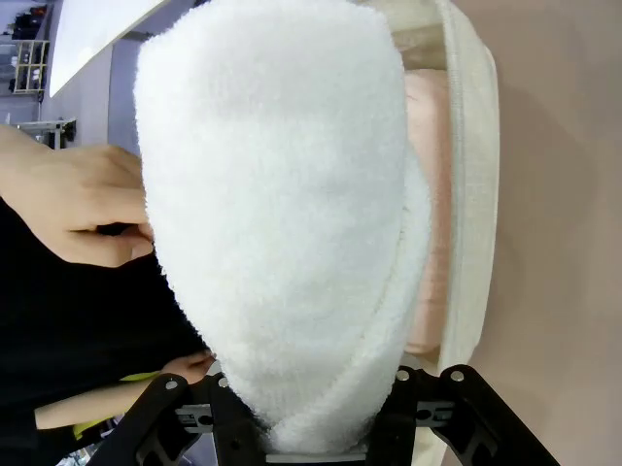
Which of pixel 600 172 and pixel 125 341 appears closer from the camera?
pixel 600 172

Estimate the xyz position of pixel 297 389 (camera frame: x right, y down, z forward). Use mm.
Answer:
(-3, 39, 85)

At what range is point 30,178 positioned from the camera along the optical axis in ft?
0.653

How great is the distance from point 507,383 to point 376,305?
0.271 metres

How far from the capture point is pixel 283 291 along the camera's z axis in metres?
0.076

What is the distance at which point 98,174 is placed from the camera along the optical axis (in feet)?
0.683

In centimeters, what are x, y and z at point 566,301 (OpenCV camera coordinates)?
(20.9, 5.1, 23.2)

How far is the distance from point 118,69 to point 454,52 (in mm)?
2627

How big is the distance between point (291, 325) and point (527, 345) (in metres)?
0.270

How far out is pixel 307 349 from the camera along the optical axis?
8.1cm

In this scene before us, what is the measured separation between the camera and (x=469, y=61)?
17.6cm

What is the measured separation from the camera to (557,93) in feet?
0.702

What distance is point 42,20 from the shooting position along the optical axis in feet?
9.344

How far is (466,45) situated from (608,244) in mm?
188

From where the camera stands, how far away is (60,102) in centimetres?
305.1

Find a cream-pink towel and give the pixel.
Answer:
(431, 175)

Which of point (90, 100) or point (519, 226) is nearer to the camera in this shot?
point (519, 226)

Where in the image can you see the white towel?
(282, 214)
